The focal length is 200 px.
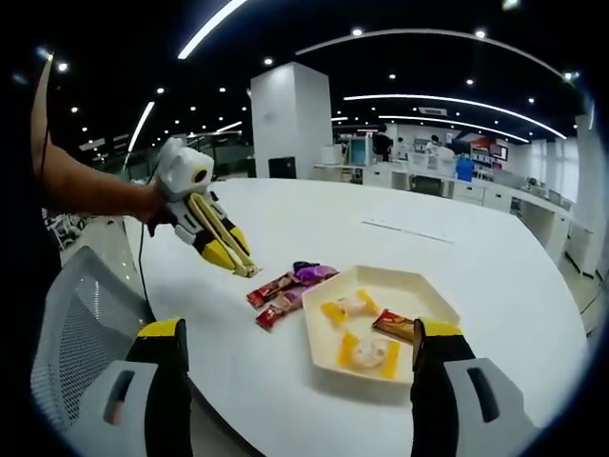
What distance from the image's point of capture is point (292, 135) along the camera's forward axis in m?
2.74

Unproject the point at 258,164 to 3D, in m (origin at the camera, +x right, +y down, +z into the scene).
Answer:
(-0.745, -1.198, 3.325)

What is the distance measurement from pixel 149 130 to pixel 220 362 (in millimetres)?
6446

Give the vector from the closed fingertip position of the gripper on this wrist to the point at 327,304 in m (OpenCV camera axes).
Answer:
(0.027, 0.046, 0.143)

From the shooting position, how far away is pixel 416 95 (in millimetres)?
3330

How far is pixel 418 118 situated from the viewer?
15.201ft

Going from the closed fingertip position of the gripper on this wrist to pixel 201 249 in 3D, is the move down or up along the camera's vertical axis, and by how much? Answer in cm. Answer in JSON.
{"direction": "up", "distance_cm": 3.2}

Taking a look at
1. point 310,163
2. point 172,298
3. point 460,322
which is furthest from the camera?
point 310,163

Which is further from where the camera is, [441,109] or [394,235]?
[441,109]

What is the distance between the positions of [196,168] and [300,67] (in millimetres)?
3273

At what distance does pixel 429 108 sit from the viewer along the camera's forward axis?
13.481 ft

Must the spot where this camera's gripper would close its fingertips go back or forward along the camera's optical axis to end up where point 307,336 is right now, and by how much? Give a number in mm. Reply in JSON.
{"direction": "forward", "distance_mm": 108}

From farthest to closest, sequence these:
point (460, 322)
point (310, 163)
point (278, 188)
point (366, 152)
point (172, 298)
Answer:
1. point (310, 163)
2. point (366, 152)
3. point (278, 188)
4. point (172, 298)
5. point (460, 322)

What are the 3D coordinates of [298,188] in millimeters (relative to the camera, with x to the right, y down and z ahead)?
(-15, -264, 1172)

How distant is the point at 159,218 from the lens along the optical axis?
24.0 centimetres

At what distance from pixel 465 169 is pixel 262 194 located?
2.27 metres

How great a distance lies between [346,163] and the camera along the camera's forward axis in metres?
2.65

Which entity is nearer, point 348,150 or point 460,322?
point 460,322

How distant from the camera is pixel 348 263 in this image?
15.60 inches

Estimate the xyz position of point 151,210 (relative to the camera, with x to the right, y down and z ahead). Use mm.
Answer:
(-224, -33, 240)

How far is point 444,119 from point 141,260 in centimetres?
712.3

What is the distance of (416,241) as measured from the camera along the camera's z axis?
18.16 inches

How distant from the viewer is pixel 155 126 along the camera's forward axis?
12.793ft

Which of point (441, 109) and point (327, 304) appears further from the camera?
point (441, 109)

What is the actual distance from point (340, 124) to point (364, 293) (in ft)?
20.34

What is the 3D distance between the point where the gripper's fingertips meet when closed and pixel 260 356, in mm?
138

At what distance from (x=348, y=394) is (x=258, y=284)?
0.24m
